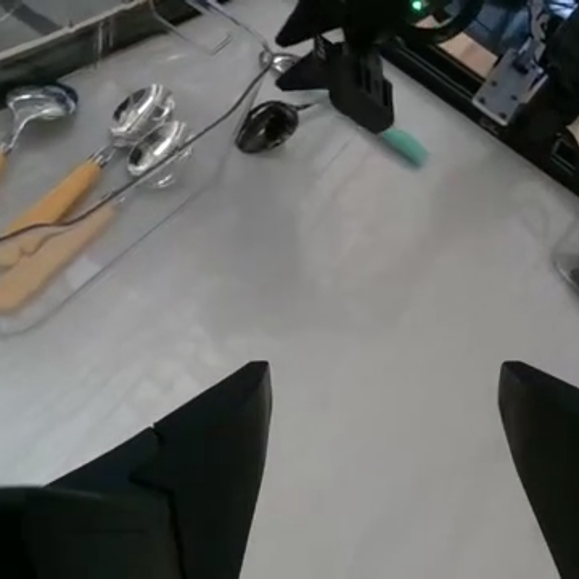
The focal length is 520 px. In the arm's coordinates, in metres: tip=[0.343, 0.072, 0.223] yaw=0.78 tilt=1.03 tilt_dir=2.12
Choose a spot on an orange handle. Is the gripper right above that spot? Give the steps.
Orange handle: pixel (20, 283)
Going straight down, the gripper lands at: (206, 567)
Error right in the image ≈ -0.142 m
Error up in the image ≈ 0.149 m
Image right, in the arm's axes = (cos(yaw), sin(yaw)) = (cos(0.78), sin(0.78)) = (0.711, 0.703)
Image up, in the arm's axes = (-sin(yaw), cos(yaw)) = (-0.703, 0.711)
Move = error right × image right + error up × image up = -0.142 × (0.711, 0.703) + 0.149 × (-0.703, 0.711) = (-0.206, 0.006) m
New position = tip + move = (0.343, 0.072) + (-0.206, 0.006) = (0.137, 0.078) m
Length of the move = √((-0.206)² + 0.006²) = 0.206 m
Lined up (within 0.02 m)? 0.206 ≥ 0.02, so no
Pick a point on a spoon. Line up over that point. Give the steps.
Spoon: pixel (145, 110)
Going straight down, the gripper lands at: (206, 567)
Error right in the image ≈ -0.104 m
Error up in the image ≈ 0.313 m
Image right, in the arm's axes = (cos(yaw), sin(yaw)) = (cos(0.78), sin(0.78)) = (0.711, 0.703)
Image up, in the arm's axes = (-sin(yaw), cos(yaw)) = (-0.703, 0.711)
Move = error right × image right + error up × image up = -0.104 × (0.711, 0.703) + 0.313 × (-0.703, 0.711) = (-0.294, 0.149) m
New position = tip + move = (0.343, 0.072) + (-0.294, 0.149) = (0.049, 0.221) m
Length of the move = √((-0.294)² + 0.149²) = 0.330 m
Lined up to begin with (within 0.02 m)? 0.330 ≥ 0.02, so no
